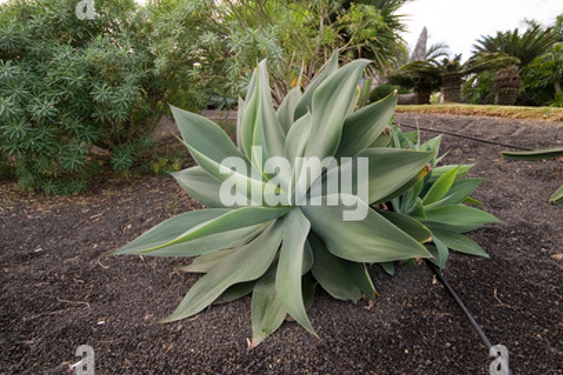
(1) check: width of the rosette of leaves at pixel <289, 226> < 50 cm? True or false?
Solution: false
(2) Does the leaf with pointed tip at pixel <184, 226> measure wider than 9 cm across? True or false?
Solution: true
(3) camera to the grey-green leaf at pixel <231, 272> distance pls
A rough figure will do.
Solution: 122 cm
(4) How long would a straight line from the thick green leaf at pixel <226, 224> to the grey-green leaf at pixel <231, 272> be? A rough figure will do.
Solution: 22 cm
